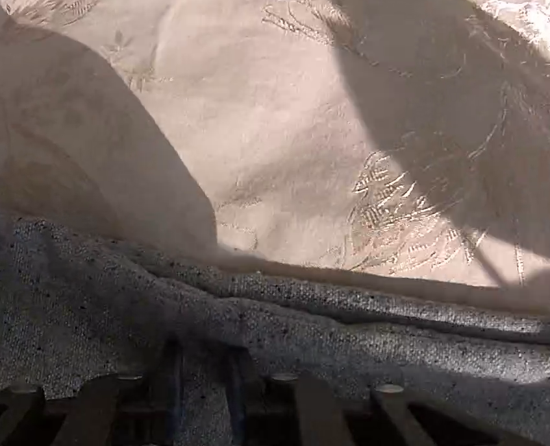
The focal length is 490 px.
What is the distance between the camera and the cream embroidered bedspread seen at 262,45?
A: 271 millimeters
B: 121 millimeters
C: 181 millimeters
C
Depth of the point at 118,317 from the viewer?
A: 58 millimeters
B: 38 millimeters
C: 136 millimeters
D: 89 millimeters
C
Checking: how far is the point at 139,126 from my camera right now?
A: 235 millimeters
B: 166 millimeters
B
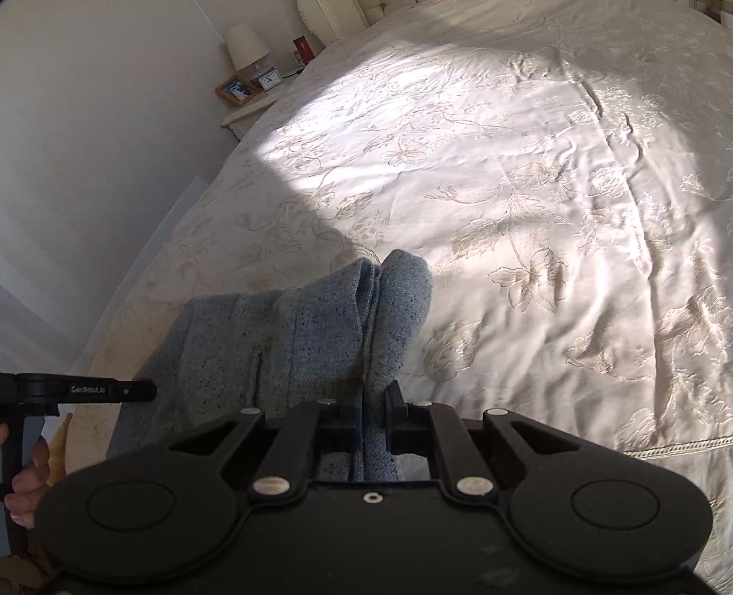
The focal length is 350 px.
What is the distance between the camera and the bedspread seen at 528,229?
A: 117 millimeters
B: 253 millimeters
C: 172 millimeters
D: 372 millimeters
D
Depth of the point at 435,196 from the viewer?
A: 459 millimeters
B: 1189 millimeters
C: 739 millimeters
A
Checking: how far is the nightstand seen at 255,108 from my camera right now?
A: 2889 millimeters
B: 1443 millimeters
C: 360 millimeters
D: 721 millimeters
B
